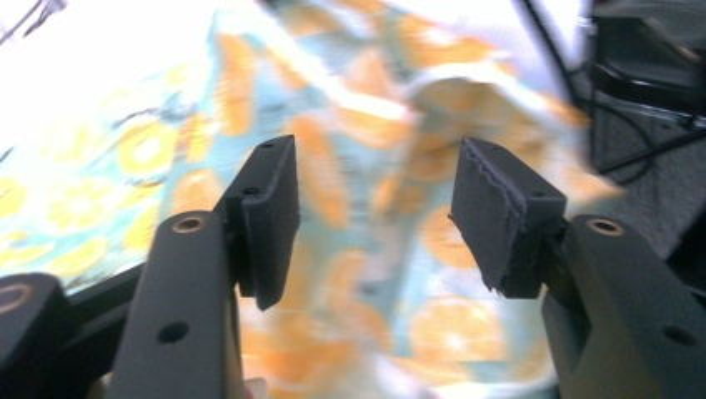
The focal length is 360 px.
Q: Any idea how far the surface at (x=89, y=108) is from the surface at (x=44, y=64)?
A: approximately 6.4 cm
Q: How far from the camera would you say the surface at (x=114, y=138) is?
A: approximately 29.2 cm
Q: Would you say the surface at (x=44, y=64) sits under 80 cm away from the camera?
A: yes
